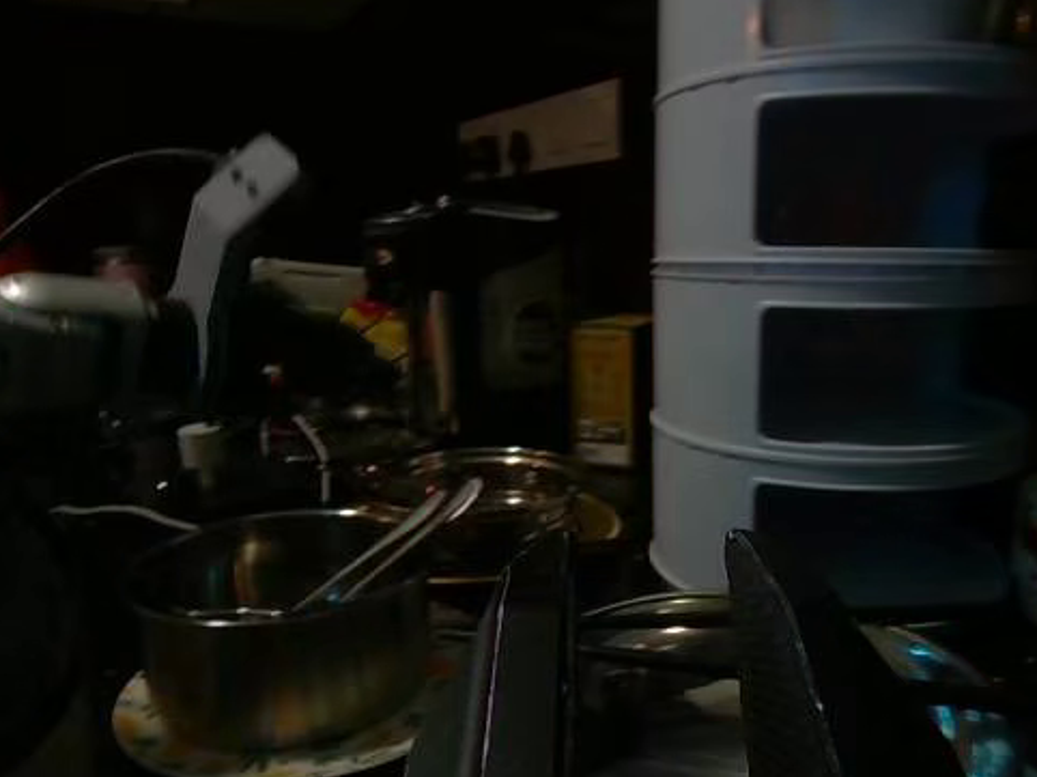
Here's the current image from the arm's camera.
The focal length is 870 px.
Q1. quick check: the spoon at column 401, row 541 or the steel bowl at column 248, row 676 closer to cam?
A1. The steel bowl is closer.

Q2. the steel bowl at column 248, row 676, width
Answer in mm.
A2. I'd say 129 millimetres.

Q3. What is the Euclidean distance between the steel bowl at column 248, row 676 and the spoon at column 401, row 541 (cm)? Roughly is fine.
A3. Around 10 centimetres, point to point.

